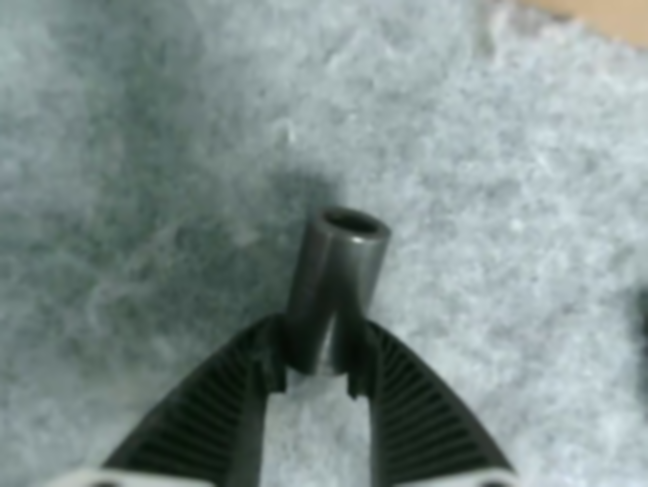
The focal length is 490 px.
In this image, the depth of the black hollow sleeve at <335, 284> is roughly 10.4 centimeters.
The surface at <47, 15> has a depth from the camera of 13.0 centimeters.
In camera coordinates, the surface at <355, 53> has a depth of 13.0 centimeters.
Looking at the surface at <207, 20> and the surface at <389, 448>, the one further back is the surface at <207, 20>.
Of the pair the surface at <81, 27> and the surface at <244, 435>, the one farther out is the surface at <81, 27>.
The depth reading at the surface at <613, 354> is 12.5 centimeters.
